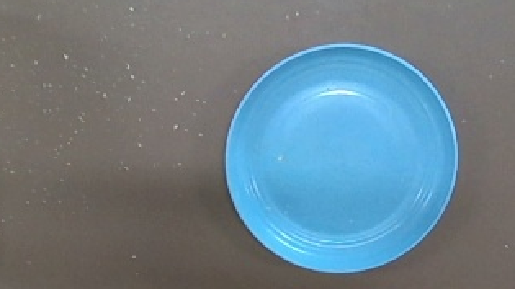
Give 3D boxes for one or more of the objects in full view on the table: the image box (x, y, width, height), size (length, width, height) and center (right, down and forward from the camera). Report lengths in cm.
- blue plate: [226, 44, 232, 229], [19.2, 19.2, 2.0], [7.2, 1.4, 55.5] cm

